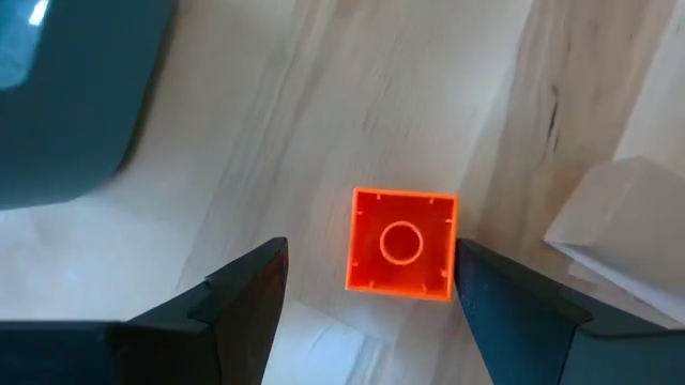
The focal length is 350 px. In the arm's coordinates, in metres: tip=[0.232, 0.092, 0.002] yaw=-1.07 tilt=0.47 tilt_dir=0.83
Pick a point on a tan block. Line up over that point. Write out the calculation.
Tan block: pixel (626, 218)
Going straight down, the gripper lands at: (378, 254)
Gap right in the picture ≈ 0.068 m
Gap up in the picture ≈ 0.011 m
Picture right, in the arm's axes = (cos(yaw), sin(yaw)) = (cos(-1.07), sin(-1.07)) = (0.480, -0.877)
Picture up, in the arm's axes = (-sin(yaw), cos(yaw)) = (0.877, 0.480)
Move = gap right × picture right + gap up × picture up = 0.068 × (0.480, -0.877) + 0.011 × (0.877, 0.480) = (0.042, -0.054) m
New position = tip + move = (0.232, 0.092) + (0.042, -0.054) = (0.274, 0.038) m
Distance to move = √(0.042² + (-0.054)²) = 0.068 m
Lined up before moving (within 0.02 m)? 0.068 ≥ 0.02, so no
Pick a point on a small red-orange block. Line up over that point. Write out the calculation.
Small red-orange block: pixel (401, 245)
Going straight down, the gripper lands at: (378, 254)
Gap right in the picture ≈ 0.007 m
Gap up in the picture ≈ 0.003 m
Picture right, in the arm's axes = (cos(yaw), sin(yaw)) = (cos(-1.07), sin(-1.07)) = (0.480, -0.877)
Picture up, in the arm's axes = (-sin(yaw), cos(yaw)) = (0.877, 0.480)
Move = gap right × picture right + gap up × picture up = 0.007 × (0.480, -0.877) + 0.003 × (0.877, 0.480) = (0.006, -0.005) m
New position = tip + move = (0.232, 0.092) + (0.006, -0.005) = (0.238, 0.087) m
Distance to move = √(0.006² + (-0.005)²) = 0.008 m
Lined up before moving (within 0.02 m)? 0.008 < 0.02, so yes
